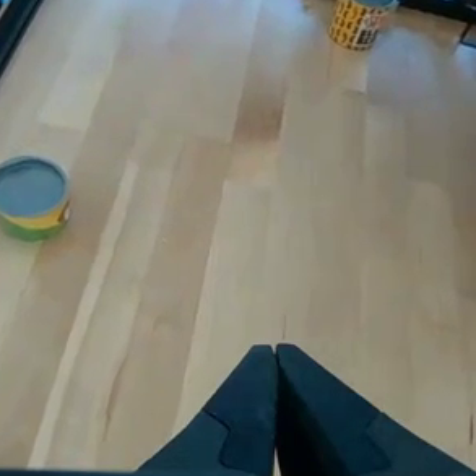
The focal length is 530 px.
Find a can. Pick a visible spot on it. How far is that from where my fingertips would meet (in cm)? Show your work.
Where the fingertips would meet: pixel (269, 367), depth: about 11.0 cm
Can: pixel (30, 202), depth: about 43.0 cm
Ahead = object depth - fingertip depth = 43.0 - 11.0 = 32.0 cm
Right of the fingertips: about -16.6 cm
Down from the fingertips: about -7.9 cm
Straight-line distance = sqrt(ahead^2 + right^2 + down^2) = sqrt(32.0^2 + (-16.6)^2 + (-7.9)^2) = 36.9 cm
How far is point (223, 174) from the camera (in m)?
0.515
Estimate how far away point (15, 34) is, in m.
0.552
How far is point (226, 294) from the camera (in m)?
0.451
